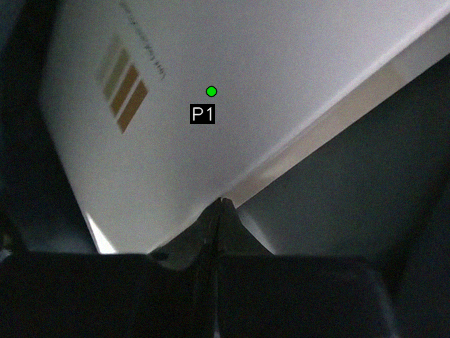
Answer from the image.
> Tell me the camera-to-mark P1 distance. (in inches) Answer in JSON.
{"value_in": 5.2}
